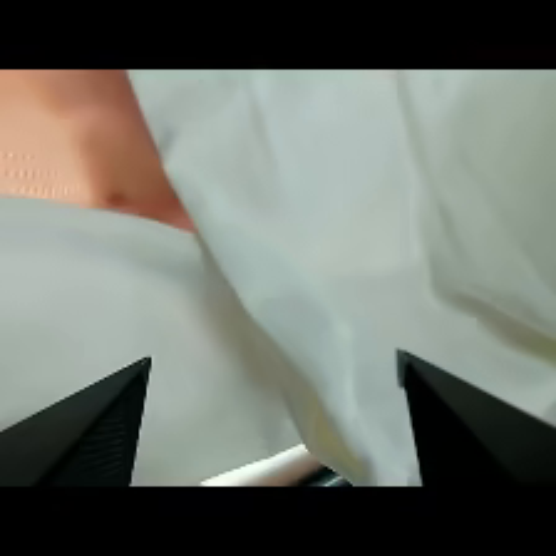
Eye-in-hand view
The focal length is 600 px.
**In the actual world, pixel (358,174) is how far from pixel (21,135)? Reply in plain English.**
The distance from pixel (358,174) to pixel (21,135) is 17.7cm.

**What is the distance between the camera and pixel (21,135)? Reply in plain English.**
The range from the camera to pixel (21,135) is 24.7cm.

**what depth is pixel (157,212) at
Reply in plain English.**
Along the camera's viewing axis, pixel (157,212) is 28.0cm out.

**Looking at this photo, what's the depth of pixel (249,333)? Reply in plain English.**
In this image, the depth of pixel (249,333) is roughly 31.5cm.

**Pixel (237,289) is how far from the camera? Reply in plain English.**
Pixel (237,289) has a depth from the camera of 30.5cm.

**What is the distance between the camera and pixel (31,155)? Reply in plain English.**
The distance between the lens and pixel (31,155) is 25.1cm.

